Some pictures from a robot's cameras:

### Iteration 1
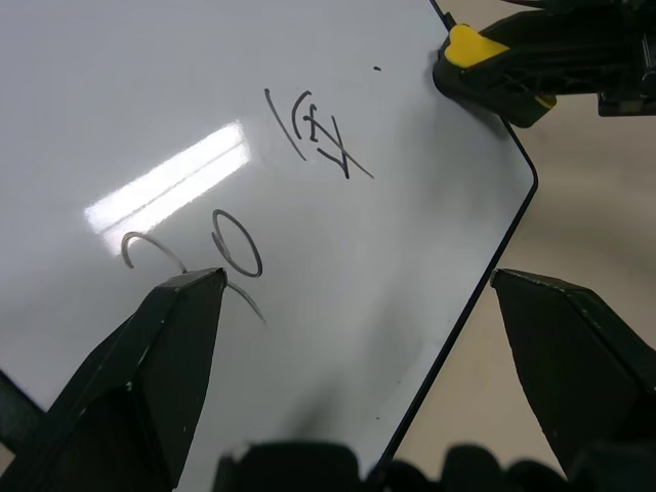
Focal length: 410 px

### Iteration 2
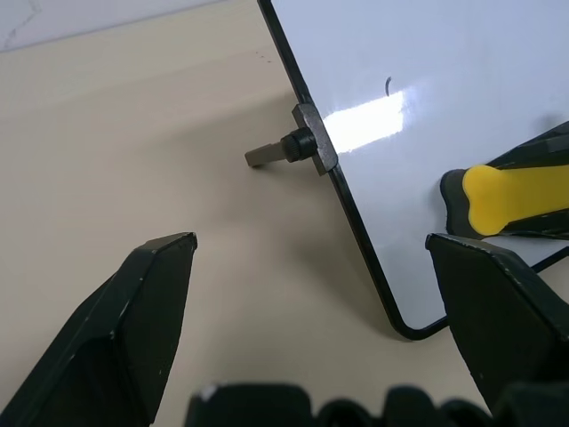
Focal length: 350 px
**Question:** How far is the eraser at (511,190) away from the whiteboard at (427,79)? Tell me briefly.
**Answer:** Best guess: 6.7cm.

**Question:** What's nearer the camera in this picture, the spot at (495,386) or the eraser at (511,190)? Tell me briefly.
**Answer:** Closer: the spot at (495,386)

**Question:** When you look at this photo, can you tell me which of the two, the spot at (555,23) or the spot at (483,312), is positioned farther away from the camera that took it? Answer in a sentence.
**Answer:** That's the spot at (555,23).

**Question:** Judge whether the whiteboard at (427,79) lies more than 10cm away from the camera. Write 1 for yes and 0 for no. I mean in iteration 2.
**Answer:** 1

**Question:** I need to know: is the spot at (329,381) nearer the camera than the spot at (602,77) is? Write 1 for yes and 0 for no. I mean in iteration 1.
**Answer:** 1

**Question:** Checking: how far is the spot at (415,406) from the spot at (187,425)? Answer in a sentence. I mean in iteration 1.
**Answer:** My estimate is 12.9cm.

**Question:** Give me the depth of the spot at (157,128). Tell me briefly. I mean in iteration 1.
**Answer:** Looks like 13.6cm.

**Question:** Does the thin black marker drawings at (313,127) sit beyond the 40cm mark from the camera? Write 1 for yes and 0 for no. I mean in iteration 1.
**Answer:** 0

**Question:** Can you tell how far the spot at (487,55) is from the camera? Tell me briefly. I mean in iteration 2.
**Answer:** 18.3cm.

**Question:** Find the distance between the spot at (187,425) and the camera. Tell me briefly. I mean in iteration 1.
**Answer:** About 7.6cm from the camera.

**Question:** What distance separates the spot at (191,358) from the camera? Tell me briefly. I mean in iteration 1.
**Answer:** 8.0cm from the camera.

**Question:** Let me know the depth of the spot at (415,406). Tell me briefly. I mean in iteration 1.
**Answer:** About 18.0cm from the camera.

